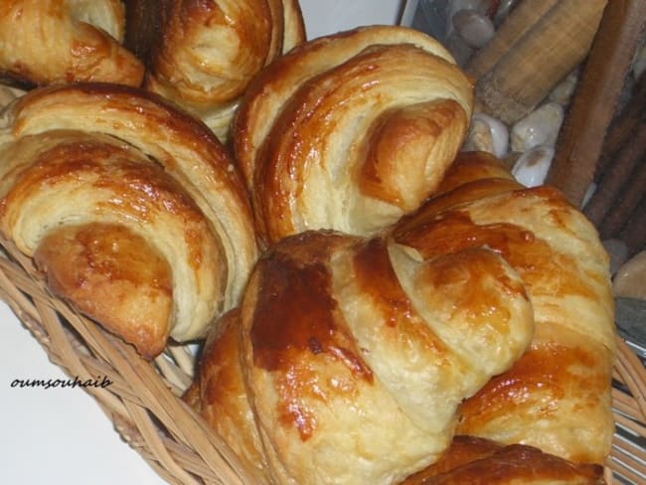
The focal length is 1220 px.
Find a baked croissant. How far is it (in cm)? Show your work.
Position in the image: (557, 295)
Edge pixels: (479, 152), (589, 462)
Size in pixels = sqrt((589 - 479)^2 + (462 - 152)^2) = 329 px
Actual size ≈ 9.5 cm
Depth = focal length * actual size / size in pixels = 1220 * 9.5 / 329 = 35.2 cm
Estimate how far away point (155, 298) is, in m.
0.331
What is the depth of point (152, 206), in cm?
34.6
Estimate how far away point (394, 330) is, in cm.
31.6
